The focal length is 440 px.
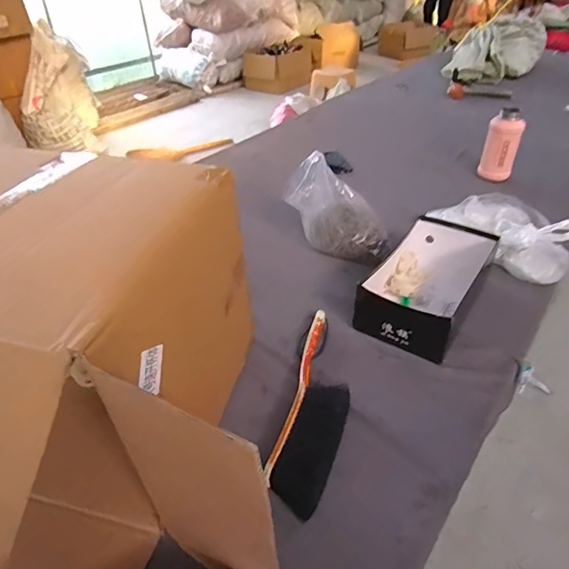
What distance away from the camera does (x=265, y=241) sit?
39.67 inches

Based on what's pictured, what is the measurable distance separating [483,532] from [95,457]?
1010 mm

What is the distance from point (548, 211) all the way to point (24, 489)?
1.25 meters

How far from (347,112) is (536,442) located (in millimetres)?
1233

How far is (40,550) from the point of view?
511 mm

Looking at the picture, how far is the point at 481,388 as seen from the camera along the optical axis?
718 millimetres

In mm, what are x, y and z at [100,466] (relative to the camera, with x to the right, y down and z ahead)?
(-231, 229, 553)

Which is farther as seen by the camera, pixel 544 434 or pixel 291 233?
pixel 544 434

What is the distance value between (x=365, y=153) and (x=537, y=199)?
550 millimetres

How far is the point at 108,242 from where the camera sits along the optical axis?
1.689 ft

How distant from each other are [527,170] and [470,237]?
0.60 m

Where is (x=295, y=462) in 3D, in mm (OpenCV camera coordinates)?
(16, 242, 598)

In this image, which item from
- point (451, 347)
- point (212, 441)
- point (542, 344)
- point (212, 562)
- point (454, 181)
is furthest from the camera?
point (542, 344)

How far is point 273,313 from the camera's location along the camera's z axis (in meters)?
0.90

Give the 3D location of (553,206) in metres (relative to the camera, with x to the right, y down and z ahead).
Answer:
(0.715, -0.208, 1.172)

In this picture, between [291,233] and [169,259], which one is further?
[291,233]

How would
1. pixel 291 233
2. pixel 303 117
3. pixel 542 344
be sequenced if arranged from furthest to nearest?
1. pixel 542 344
2. pixel 303 117
3. pixel 291 233

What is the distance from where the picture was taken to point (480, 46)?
202.4 centimetres

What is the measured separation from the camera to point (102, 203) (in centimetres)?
54.4

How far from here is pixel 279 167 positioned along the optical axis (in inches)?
57.82

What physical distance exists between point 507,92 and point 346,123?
771 mm

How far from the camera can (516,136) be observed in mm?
1184

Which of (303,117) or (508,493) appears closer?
(508,493)
